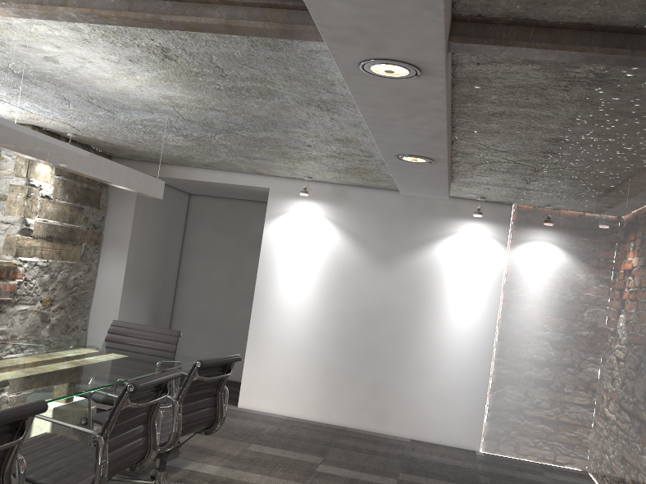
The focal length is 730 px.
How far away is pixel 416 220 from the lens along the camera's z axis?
6.46 meters

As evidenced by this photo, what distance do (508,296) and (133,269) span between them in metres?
3.63

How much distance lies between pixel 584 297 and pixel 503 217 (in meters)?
4.06

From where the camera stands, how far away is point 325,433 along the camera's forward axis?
19.8 ft

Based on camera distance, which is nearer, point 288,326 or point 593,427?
point 593,427

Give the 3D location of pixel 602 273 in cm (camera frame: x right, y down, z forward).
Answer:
(81, 9, 211)

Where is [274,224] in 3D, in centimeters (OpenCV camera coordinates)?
(-45, -16, 668)

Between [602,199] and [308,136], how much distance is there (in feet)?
8.23

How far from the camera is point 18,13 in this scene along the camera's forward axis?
2.53m

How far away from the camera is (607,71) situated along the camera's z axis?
250cm

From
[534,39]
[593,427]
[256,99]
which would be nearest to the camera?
[593,427]

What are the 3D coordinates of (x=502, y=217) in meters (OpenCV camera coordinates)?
(1.56, -0.21, 6.33)

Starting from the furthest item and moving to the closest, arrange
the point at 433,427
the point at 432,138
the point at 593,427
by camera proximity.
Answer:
the point at 433,427 → the point at 432,138 → the point at 593,427

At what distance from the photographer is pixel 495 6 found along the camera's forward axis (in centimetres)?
212

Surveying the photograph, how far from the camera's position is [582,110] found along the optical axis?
2.98 m

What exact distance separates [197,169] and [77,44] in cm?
369

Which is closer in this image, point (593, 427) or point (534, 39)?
point (593, 427)

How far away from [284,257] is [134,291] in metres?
1.64

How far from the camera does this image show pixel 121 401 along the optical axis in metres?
2.55

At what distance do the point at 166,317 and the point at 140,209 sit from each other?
5.08 feet

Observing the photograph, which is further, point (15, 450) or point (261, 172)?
point (261, 172)

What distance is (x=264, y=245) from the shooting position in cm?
668

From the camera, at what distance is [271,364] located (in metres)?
6.59
